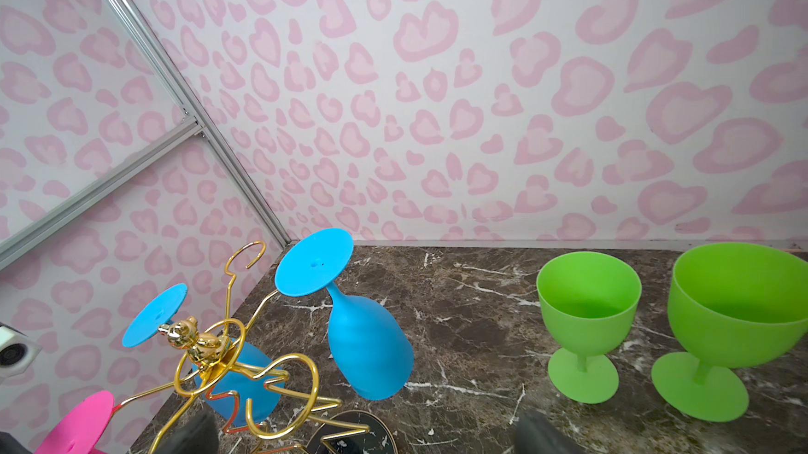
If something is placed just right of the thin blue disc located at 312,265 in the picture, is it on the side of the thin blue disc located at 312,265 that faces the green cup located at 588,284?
yes
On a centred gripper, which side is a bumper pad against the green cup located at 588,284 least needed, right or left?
left
